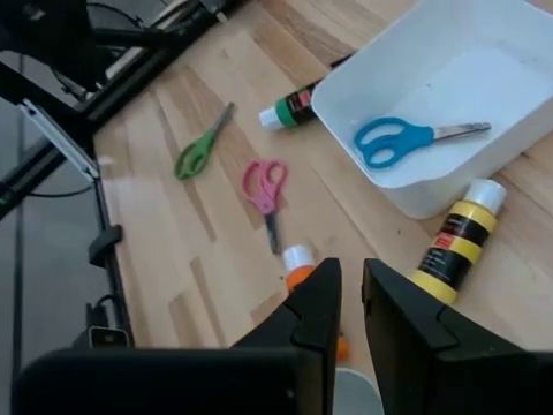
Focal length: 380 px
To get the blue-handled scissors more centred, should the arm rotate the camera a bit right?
yes

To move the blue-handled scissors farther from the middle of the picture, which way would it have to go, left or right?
right

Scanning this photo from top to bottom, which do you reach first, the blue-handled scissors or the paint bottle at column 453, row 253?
the blue-handled scissors

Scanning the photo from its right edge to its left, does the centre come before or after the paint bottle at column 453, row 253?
after

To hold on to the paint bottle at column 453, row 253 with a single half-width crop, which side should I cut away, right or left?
left

